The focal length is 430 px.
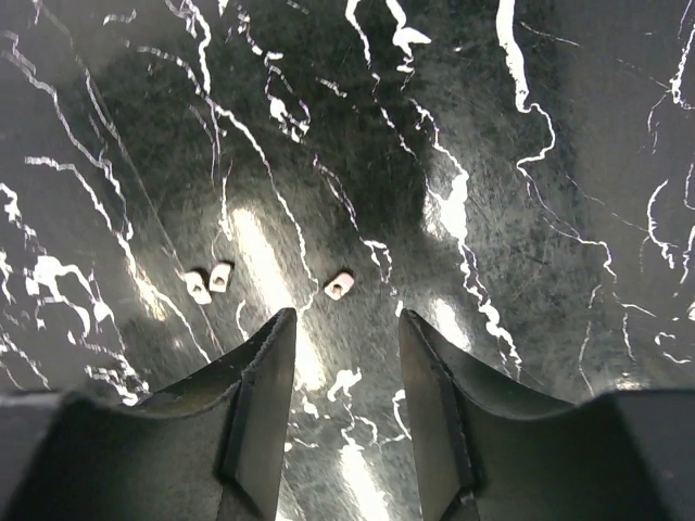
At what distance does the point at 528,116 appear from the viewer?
0.17 metres

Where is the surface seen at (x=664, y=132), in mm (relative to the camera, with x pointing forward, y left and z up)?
(168, -124, 53)

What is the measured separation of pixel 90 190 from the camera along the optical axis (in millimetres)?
185

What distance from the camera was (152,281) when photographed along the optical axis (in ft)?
0.66

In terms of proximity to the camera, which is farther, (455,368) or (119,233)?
(119,233)

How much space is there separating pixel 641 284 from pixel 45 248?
274 mm

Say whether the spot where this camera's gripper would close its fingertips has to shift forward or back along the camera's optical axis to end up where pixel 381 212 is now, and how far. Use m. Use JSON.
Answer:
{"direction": "forward", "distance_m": 0.034}

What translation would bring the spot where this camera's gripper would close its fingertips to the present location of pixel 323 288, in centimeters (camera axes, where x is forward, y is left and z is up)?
(4.8, 1.2, 0.9)

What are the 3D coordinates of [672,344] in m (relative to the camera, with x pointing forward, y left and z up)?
(0.200, -0.153, -0.038)

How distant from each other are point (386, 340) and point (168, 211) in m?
0.12

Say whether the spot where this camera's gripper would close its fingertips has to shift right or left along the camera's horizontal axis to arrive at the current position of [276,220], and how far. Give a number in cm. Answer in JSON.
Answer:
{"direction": "left", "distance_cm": 3.1}

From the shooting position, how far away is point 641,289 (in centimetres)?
19.1

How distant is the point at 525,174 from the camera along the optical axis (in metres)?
0.18

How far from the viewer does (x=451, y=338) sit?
204 millimetres

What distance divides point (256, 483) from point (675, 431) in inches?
3.09

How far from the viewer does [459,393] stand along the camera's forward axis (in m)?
0.08

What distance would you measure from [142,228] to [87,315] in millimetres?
57

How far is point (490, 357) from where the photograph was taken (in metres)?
0.21

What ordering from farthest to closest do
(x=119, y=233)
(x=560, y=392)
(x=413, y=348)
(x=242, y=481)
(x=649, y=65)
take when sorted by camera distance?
(x=560, y=392), (x=119, y=233), (x=649, y=65), (x=413, y=348), (x=242, y=481)

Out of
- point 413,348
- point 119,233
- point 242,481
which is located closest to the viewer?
point 242,481

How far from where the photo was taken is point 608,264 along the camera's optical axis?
0.19 m

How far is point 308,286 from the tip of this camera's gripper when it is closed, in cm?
5.2

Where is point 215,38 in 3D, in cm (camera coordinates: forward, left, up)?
(16.2, 5.2, 8.7)

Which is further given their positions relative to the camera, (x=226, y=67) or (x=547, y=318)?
(x=547, y=318)

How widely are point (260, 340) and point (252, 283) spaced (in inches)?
3.46

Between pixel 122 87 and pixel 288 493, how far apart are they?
224mm
